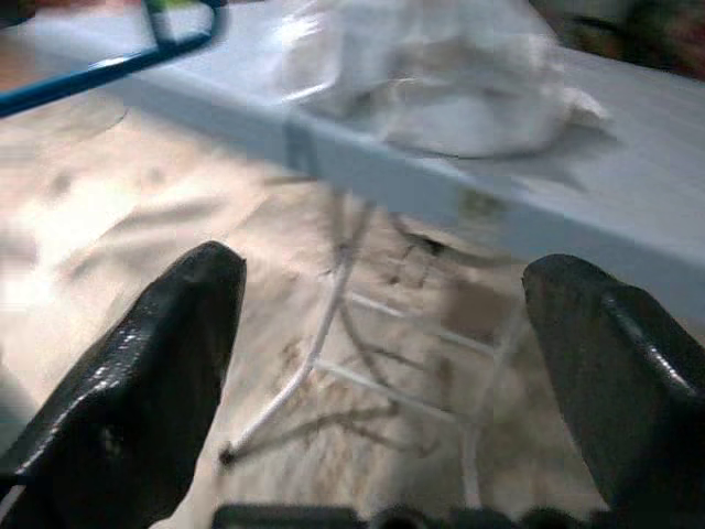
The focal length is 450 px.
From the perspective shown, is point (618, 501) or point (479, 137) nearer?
point (618, 501)

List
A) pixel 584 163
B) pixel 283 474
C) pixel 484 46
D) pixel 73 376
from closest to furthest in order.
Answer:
pixel 73 376 → pixel 484 46 → pixel 584 163 → pixel 283 474

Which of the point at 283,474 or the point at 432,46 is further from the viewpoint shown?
the point at 283,474

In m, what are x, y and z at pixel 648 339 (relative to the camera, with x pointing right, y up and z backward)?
(0.044, -0.012, -0.065)

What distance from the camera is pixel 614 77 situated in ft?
2.388

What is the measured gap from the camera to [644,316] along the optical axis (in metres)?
0.069

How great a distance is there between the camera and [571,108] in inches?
13.52

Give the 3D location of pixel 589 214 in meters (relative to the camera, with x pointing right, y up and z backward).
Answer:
(0.151, 0.028, -0.282)

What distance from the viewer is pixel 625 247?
10.74 inches

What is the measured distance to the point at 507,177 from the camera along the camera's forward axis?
298mm

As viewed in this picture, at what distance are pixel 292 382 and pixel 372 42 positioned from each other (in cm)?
72.9

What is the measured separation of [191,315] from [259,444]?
0.923 m

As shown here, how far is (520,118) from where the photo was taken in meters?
0.304

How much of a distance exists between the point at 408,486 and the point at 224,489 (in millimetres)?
354

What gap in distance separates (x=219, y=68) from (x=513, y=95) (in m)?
0.240

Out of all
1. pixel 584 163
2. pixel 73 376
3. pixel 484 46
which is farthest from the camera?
pixel 584 163

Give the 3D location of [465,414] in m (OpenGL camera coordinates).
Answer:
(0.263, -0.363, -1.033)

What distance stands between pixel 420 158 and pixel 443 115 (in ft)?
0.108

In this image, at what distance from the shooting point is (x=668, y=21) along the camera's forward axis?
0.847 meters

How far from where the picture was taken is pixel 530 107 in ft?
1.009

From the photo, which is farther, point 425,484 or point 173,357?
point 425,484

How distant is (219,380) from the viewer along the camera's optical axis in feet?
0.281

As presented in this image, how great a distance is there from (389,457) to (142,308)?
953mm
